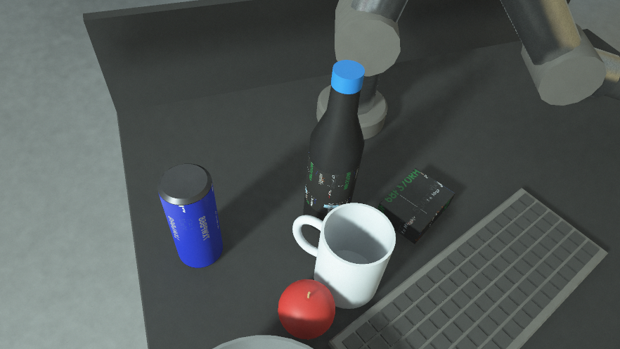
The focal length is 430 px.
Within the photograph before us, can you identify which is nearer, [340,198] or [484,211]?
[340,198]

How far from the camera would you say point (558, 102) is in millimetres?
622

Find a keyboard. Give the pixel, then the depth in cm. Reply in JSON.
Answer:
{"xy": [481, 286], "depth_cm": 50.3}

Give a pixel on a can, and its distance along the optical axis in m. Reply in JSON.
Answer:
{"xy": [191, 214], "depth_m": 0.427}

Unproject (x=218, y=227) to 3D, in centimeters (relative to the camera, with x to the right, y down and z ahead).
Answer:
(-10.3, 6.0, 48.9)

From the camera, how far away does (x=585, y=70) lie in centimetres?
57.9

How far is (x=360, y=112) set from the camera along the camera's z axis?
65.3cm

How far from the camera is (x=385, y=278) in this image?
520mm

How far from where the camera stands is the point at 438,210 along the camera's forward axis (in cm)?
55.6

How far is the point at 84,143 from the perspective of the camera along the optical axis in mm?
1697

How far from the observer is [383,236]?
472mm

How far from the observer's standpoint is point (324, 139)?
44.7 cm

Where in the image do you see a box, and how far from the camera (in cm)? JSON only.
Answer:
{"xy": [415, 205], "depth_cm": 56.0}

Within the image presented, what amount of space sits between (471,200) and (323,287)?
27.6cm

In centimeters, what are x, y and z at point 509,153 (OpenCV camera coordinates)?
(31.1, -3.2, 67.4)

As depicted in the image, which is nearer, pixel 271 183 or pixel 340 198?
pixel 340 198

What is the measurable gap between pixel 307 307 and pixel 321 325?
24mm

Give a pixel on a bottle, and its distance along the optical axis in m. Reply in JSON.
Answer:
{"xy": [336, 144], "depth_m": 0.444}

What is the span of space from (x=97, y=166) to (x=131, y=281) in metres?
0.523

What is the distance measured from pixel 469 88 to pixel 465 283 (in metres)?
0.404

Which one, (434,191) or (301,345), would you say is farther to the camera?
(434,191)
